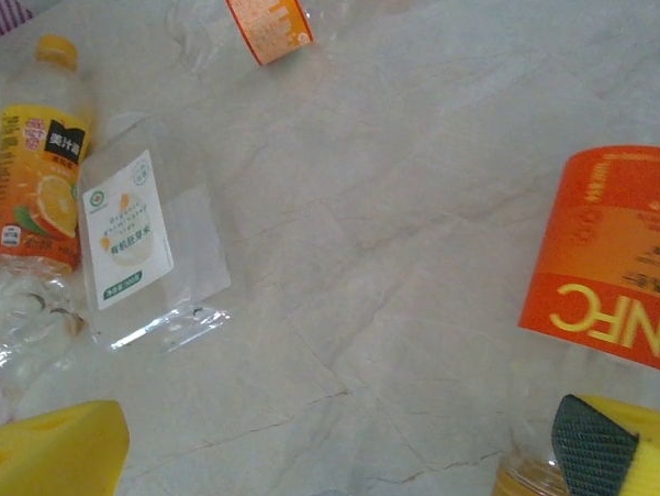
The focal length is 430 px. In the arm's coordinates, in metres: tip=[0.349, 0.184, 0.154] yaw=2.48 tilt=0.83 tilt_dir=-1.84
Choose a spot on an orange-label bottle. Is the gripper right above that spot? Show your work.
Orange-label bottle: at (44, 141)
Going straight down, the gripper lands at: (446, 400)
Error right in the picture ≈ -0.280 m
Error up in the picture ≈ 0.190 m
Picture right, in the arm's axes = (cos(yaw), sin(yaw)) = (cos(2.48), sin(2.48)) = (-0.789, 0.614)
Picture up, in the arm's axes = (-sin(yaw), cos(yaw)) = (-0.614, -0.789)
Move = error right * picture right + error up * picture up = -0.280 * (-0.789, 0.614) + 0.190 * (-0.614, -0.789) = (0.104, -0.322) m
New position = tip + move = (0.349, 0.184) + (0.104, -0.322) = (0.453, -0.138) m
Length of the move = sqrt(0.104^2 + (-0.322)^2) = 0.338 m
Lined up (within 0.02 m)? 0.338 >= 0.02, so no
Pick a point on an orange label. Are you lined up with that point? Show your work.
Orange label: at (270, 20)
Going straight down, the gripper lands at: (446, 400)
Error right in the picture ≈ -0.082 m
Error up in the picture ≈ 0.229 m
Picture right, in the arm's axes = (cos(yaw), sin(yaw)) = (cos(2.48), sin(2.48)) = (-0.789, 0.614)
Picture up, in the arm's axes = (-sin(yaw), cos(yaw)) = (-0.614, -0.789)
Move = error right * picture right + error up * picture up = -0.082 * (-0.789, 0.614) + 0.229 * (-0.614, -0.789) = (-0.076, -0.231) m
New position = tip + move = (0.349, 0.184) + (-0.076, -0.231) = (0.273, -0.047) m
Length of the move = sqrt((-0.076)^2 + (-0.231)^2) = 0.243 m
Lined up (within 0.02 m)? 0.243 >= 0.02, so no
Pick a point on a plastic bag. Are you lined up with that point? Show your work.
Plastic bag: at (154, 261)
Going straight down, the gripper lands at: (446, 400)
Error right in the picture ≈ -0.150 m
Error up in the picture ≈ 0.077 m
Picture right, in the arm's axes = (cos(yaw), sin(yaw)) = (cos(2.48), sin(2.48)) = (-0.789, 0.614)
Picture up, in the arm's axes = (-sin(yaw), cos(yaw)) = (-0.614, -0.789)
Move = error right * picture right + error up * picture up = -0.150 * (-0.789, 0.614) + 0.077 * (-0.614, -0.789) = (0.071, -0.153) m
New position = tip + move = (0.349, 0.184) + (0.071, -0.153) = (0.420, 0.031) m
Length of the move = sqrt(0.071^2 + (-0.153)^2) = 0.169 m
Lined up (within 0.02 m)? 0.169 >= 0.02, so no
